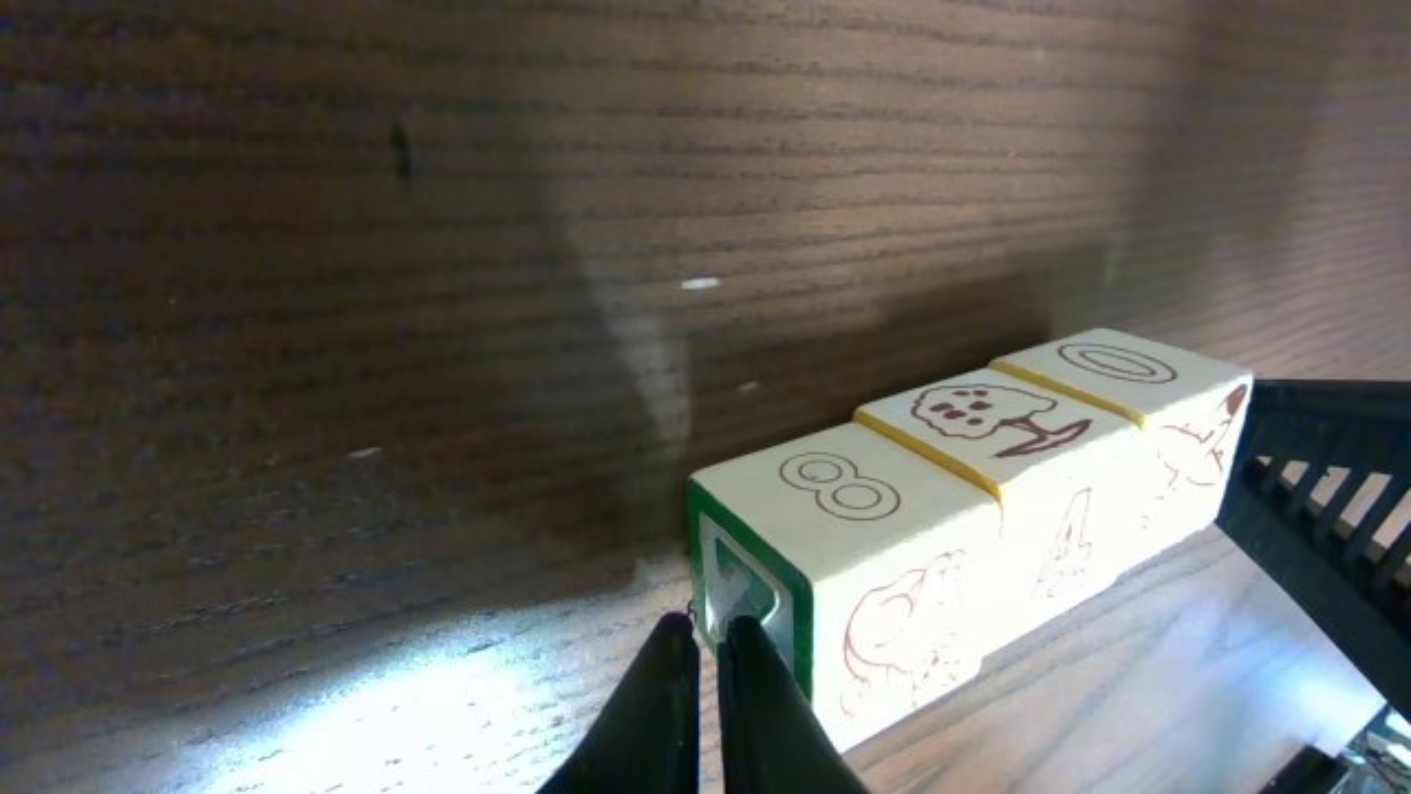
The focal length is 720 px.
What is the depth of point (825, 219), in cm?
10.1
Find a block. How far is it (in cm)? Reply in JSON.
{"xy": [845, 537], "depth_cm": 8.5}
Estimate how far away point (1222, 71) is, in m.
0.145
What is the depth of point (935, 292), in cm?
11.8
